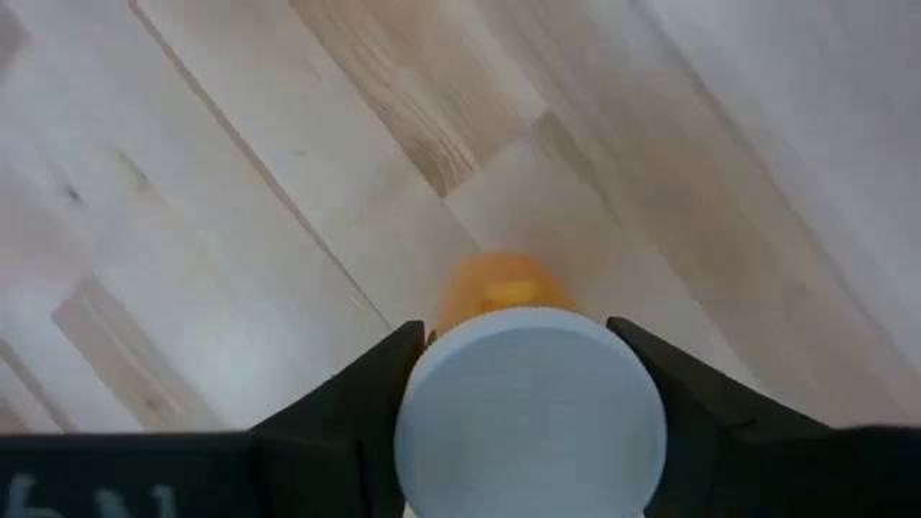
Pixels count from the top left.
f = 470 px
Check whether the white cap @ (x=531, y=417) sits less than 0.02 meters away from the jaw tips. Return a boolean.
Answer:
false
